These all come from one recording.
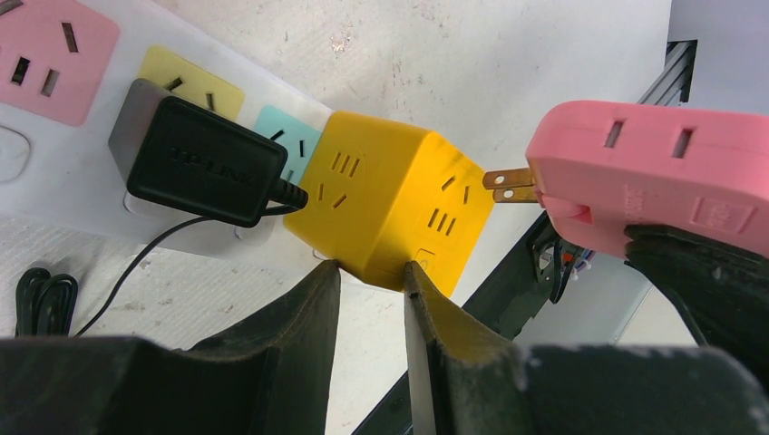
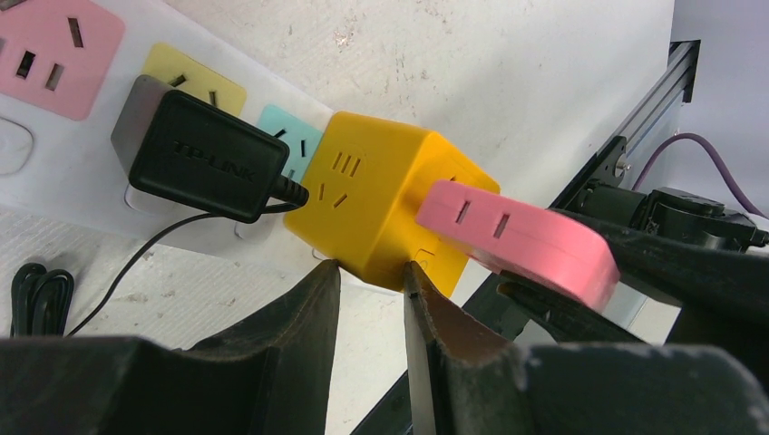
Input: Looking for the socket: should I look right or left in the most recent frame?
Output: left
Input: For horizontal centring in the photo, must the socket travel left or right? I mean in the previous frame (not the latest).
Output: right
